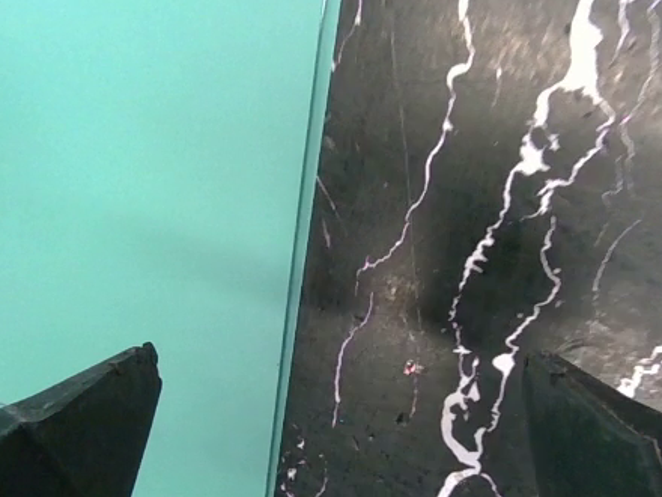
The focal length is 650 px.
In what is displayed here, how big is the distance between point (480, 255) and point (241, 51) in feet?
0.342

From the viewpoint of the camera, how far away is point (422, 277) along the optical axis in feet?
0.732

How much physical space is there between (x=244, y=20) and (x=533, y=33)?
0.092 meters

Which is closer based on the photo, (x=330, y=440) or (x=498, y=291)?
(x=498, y=291)

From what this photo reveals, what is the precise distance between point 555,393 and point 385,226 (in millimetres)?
112

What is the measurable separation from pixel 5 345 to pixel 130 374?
16.6 centimetres

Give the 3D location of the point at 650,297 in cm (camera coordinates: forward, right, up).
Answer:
(20.5, 10.4, -1.6)

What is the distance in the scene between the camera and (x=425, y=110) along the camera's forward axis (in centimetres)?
21.3

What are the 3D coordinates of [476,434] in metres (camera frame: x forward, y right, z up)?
(0.228, 0.052, -0.067)

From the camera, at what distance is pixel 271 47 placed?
21.9 centimetres

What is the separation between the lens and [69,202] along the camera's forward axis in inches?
9.83

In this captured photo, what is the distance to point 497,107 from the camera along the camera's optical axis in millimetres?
207

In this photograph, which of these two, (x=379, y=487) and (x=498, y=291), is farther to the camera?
(x=379, y=487)

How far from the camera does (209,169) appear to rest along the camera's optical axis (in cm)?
23.3

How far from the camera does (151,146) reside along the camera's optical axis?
23.6cm

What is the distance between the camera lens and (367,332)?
0.231 meters

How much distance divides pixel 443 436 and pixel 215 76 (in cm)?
14.8

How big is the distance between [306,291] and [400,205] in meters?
0.046

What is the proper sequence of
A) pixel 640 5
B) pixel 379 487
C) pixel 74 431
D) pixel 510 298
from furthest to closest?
pixel 379 487 → pixel 510 298 → pixel 640 5 → pixel 74 431

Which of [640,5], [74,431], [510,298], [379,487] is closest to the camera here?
[74,431]

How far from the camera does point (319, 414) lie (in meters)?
0.242

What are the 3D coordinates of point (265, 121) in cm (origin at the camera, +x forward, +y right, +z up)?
(22.5, -2.2, 4.3)

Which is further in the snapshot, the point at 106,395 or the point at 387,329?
the point at 387,329
